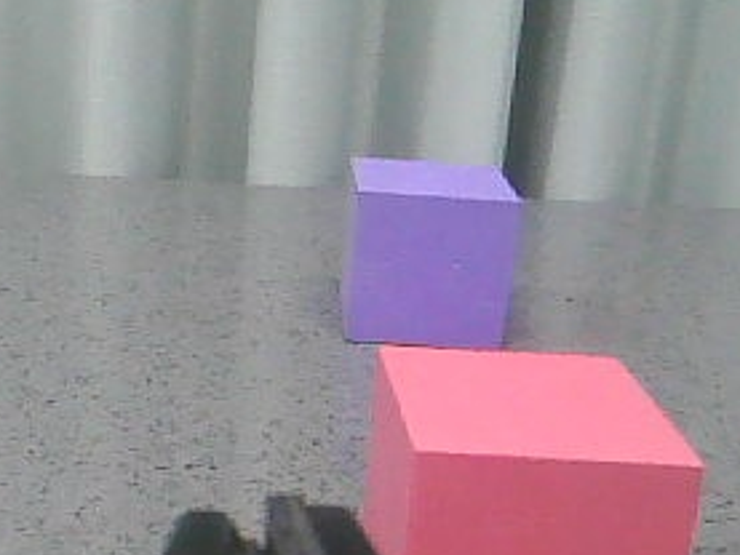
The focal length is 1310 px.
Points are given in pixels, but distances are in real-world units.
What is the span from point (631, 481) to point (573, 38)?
51.5 centimetres

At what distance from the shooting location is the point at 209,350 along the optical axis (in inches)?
18.72

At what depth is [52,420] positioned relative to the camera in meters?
0.404

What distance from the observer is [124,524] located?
34.6 cm

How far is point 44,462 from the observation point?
375 mm

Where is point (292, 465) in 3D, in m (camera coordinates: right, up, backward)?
(-0.023, -0.056, -0.390)

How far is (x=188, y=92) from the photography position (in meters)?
0.749

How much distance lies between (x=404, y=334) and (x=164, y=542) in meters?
0.184

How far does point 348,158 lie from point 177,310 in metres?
0.270

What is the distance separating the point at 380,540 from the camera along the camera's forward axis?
30.7cm

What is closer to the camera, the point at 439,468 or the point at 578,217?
the point at 439,468

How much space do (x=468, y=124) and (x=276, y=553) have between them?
65.5 cm

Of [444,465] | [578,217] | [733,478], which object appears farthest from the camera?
[578,217]

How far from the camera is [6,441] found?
38.6 cm

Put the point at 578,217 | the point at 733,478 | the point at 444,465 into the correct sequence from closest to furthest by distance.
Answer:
the point at 444,465 < the point at 733,478 < the point at 578,217

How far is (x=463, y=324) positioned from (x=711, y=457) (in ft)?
0.370

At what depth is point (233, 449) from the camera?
0.396m

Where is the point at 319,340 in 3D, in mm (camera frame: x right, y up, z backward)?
(-19, -24, -499)

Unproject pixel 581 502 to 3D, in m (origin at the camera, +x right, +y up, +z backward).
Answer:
(0.043, -0.046, -0.272)

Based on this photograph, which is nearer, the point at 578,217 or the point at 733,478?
the point at 733,478

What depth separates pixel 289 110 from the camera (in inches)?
28.83

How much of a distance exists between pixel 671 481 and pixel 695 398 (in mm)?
210
